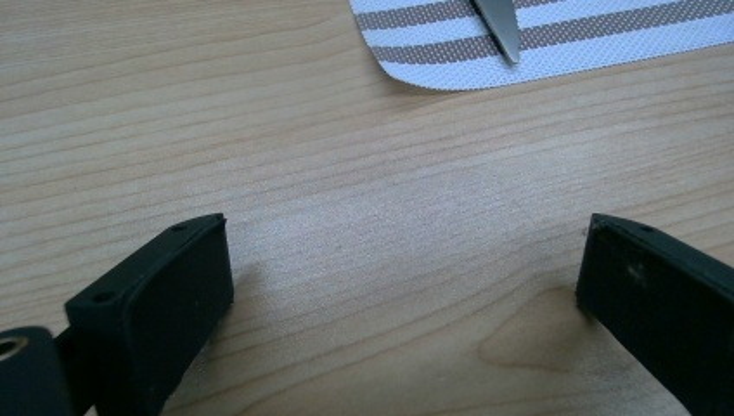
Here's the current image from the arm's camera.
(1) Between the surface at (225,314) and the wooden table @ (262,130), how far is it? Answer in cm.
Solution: Roughly 5.9 centimeters.
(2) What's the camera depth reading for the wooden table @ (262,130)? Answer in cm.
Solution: 12.3 centimeters, roughly.
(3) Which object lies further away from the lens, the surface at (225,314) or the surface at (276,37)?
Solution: Farther: the surface at (276,37)
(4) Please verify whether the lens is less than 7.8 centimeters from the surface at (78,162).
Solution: No
